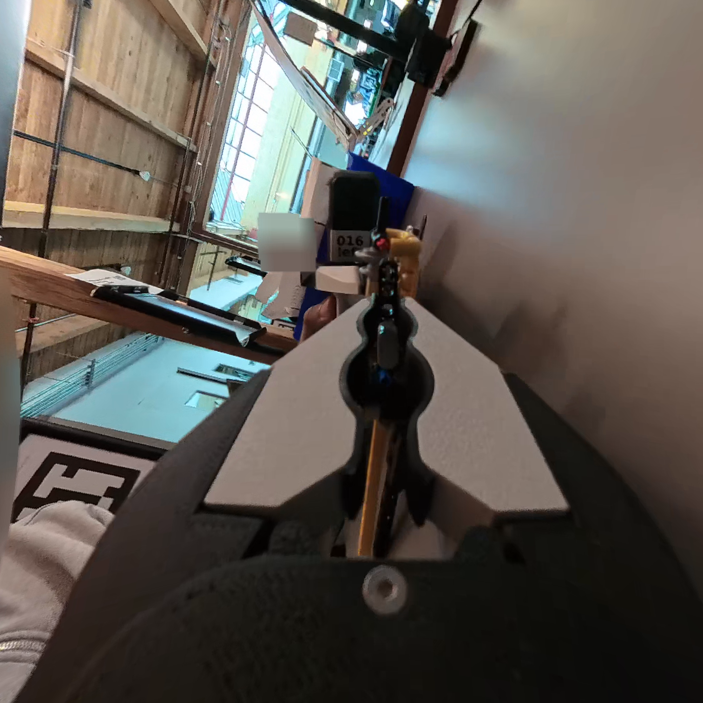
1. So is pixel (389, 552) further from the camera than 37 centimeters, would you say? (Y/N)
N
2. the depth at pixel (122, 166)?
466.0 centimeters
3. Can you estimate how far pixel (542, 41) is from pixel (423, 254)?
18.7 centimeters
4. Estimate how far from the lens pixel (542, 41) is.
21.6 centimeters
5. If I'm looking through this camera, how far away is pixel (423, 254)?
36.7 centimeters
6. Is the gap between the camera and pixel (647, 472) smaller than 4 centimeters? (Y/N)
N
